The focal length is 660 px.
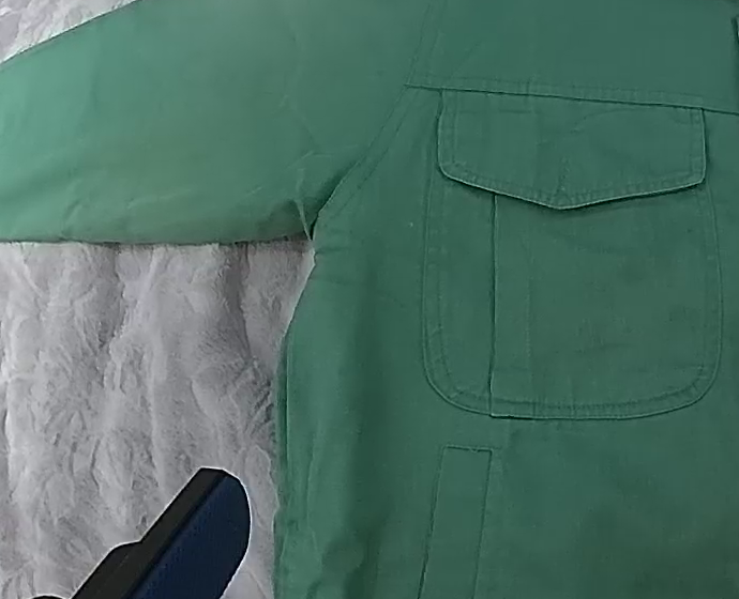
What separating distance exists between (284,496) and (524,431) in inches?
4.98

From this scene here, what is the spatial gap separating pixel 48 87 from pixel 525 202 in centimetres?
37.8

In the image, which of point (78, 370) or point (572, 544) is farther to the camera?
point (78, 370)

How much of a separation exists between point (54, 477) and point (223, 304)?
0.176 metres

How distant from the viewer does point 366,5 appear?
0.372m

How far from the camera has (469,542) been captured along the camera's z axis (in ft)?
0.947

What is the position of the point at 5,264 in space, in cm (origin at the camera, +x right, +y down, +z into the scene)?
(-27.3, -2.3, 43.5)

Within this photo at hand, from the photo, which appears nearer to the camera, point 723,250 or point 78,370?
point 723,250

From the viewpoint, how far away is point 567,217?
1.009 feet

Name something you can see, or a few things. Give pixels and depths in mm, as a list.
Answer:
- green button-up work jacket (622, 304): 285 mm
- lilac bed cover (108, 368): 388 mm

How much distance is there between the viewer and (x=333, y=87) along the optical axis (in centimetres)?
36.6

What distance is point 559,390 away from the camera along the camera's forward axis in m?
0.286

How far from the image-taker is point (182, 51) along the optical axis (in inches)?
16.16

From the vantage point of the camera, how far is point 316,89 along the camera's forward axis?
0.370 metres

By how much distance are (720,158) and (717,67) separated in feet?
0.180

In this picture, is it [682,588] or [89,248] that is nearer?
[682,588]

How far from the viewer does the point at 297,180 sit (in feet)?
1.182

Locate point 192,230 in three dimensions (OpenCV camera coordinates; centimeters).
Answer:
(-10.5, -3.9, 37.6)
